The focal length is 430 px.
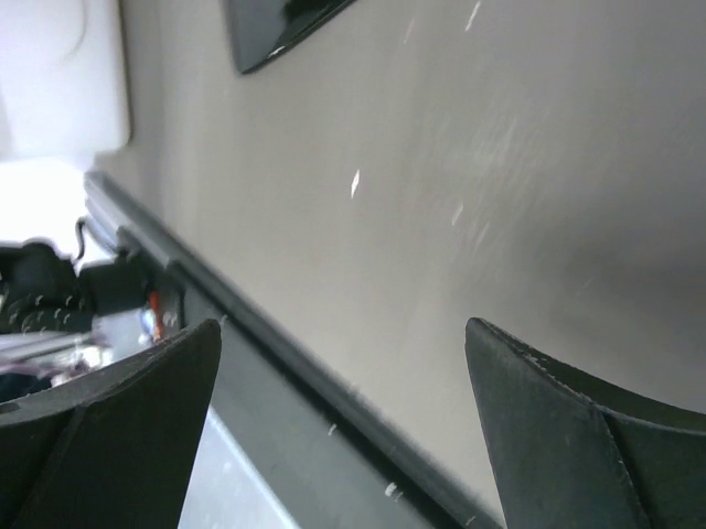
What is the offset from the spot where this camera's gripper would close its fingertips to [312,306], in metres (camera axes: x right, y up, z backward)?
(-0.021, -0.004, -0.120)

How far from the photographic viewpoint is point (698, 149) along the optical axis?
0.11 metres

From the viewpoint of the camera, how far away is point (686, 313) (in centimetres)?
12.3

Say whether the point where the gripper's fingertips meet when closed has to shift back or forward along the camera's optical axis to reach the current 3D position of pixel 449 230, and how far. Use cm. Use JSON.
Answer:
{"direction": "forward", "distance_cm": 3.1}

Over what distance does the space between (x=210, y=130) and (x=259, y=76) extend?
0.08 meters

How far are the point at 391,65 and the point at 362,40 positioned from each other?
0.02m

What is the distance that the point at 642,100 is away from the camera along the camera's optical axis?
0.397 feet

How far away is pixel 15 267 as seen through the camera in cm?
39.8

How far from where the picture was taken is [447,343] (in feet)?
0.63

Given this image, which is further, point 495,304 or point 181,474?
point 495,304

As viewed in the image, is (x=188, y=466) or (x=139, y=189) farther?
(x=139, y=189)

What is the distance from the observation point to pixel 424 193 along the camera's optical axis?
7.34 inches

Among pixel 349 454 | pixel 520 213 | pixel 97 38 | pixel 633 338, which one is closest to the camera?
pixel 633 338

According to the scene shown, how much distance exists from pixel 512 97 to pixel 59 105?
1.372 feet

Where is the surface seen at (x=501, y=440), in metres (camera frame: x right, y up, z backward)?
(0.039, -0.046, -0.114)

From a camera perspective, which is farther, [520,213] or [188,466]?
[520,213]

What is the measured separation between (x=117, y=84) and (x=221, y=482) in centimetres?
42.6

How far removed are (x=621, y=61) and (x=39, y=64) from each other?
1.462ft

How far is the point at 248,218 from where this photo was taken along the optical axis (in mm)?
308

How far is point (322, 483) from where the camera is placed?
0.30m

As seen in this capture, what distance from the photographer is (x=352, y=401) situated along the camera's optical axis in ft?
0.85

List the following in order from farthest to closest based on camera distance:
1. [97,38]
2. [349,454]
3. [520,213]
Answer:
[97,38]
[349,454]
[520,213]

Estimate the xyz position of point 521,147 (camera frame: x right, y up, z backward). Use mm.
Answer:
(59, 42, -150)

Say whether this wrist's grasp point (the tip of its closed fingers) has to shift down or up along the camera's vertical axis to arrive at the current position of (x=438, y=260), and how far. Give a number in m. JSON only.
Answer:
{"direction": "up", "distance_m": 0.023}

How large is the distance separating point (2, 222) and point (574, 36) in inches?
30.98

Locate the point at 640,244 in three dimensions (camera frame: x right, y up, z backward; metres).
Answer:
(0.087, 0.007, -0.129)

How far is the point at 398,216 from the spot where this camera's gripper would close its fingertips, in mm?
71
